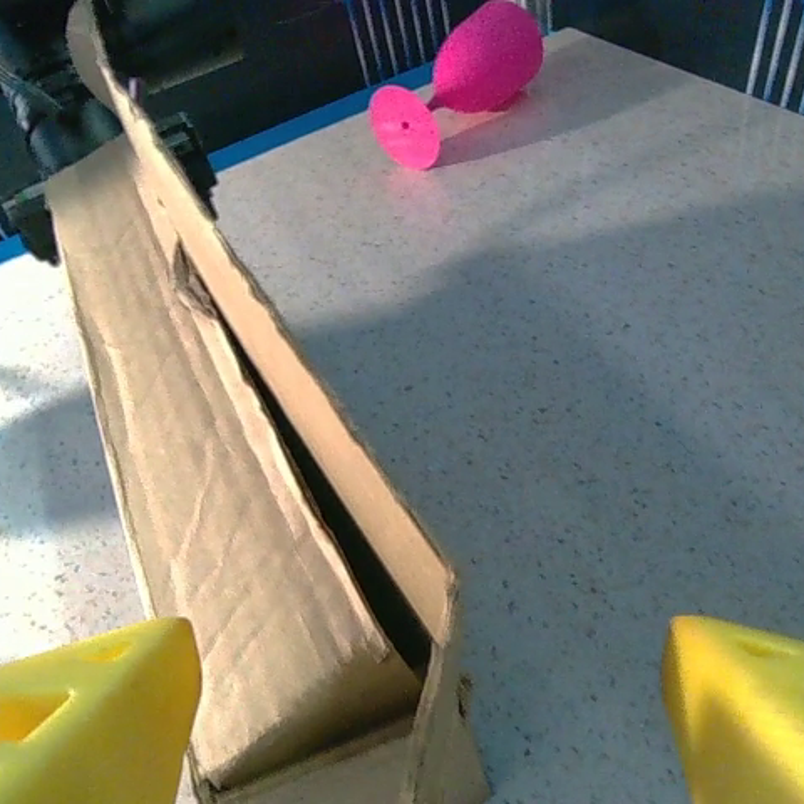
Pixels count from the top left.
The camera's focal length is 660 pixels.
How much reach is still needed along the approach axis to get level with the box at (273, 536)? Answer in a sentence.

To be level with the box, the gripper must still advance 4.7 cm.

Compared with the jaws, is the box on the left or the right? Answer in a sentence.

Horizontally, the box is offset from the gripper to the left.

